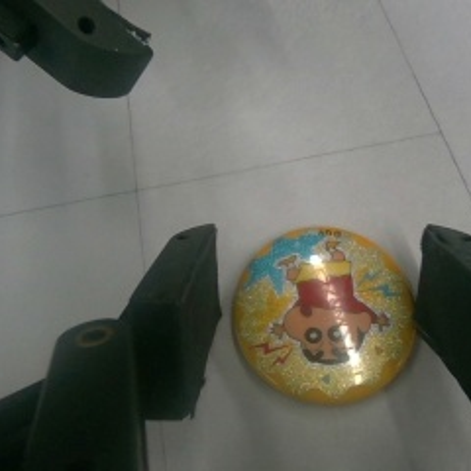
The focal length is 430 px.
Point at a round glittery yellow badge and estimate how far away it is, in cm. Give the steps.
Pixel: (324, 332)
Endpoints: (234, 315), (411, 315)
Apparent size = 411 - 234 = 177 px
Actual size ≈ 4.1 cm
Depth = focal length · actual size / apparent size = 430 · 4.1 / 177 = 10.0 cm
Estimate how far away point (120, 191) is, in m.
0.12
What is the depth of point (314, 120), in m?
0.13
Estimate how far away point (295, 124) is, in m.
0.13
